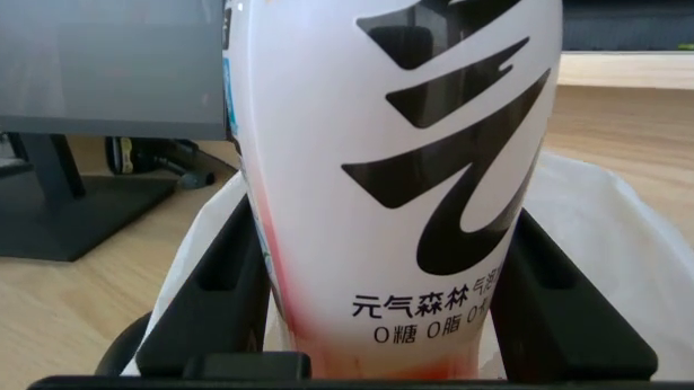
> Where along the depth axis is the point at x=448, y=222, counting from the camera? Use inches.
2.6 in
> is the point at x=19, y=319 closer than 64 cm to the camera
yes
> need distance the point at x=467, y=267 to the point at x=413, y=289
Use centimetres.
1.2 cm
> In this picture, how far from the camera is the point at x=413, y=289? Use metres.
0.073 m
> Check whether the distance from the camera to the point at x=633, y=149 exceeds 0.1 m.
yes
